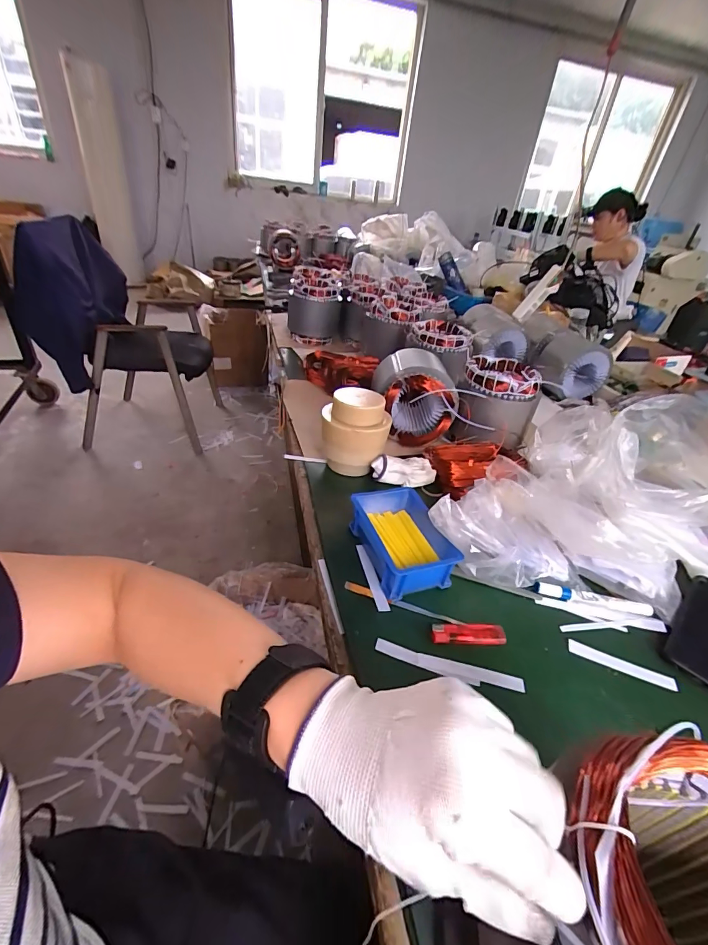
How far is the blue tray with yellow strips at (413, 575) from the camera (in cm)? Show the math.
Endpoints: (380, 490), (433, 589)
True size ≈ 14.8 cm
Size in the image = sqrt((433 - 380)^2 + (589 - 490)^2) = 112 px
Focal length ≈ 400 px
Distance from the camera = focal length * true size / size in the image = 400 * 14.8 / 112 = 52.9 cm
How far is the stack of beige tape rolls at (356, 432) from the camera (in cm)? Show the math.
Endpoints: (356, 387), (356, 476)
True size ≈ 15.1 cm
Size in the image = 476 - 387 = 89 px
Distance from the camera = focal length * true size / size in the image = 400 * 15.1 / 89 = 67.9 cm
